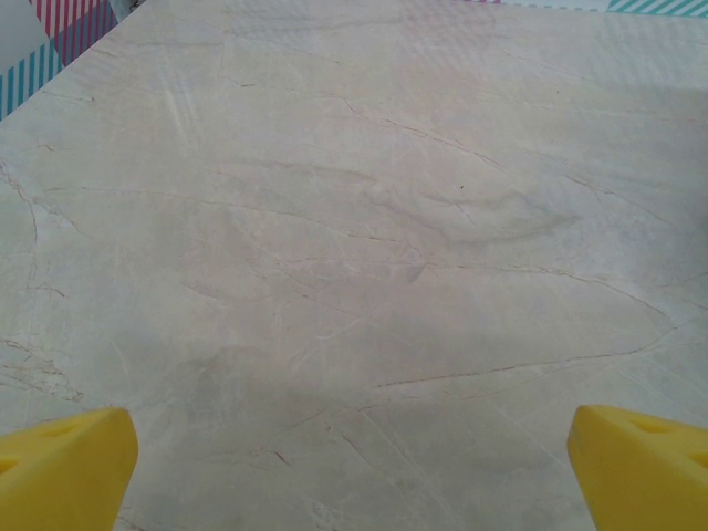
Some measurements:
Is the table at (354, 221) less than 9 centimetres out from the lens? no
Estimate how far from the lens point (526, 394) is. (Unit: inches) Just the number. 6
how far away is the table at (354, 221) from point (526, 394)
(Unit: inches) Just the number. 4
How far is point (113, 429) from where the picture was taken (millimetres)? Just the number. 86
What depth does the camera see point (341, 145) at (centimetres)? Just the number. 24
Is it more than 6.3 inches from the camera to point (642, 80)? yes
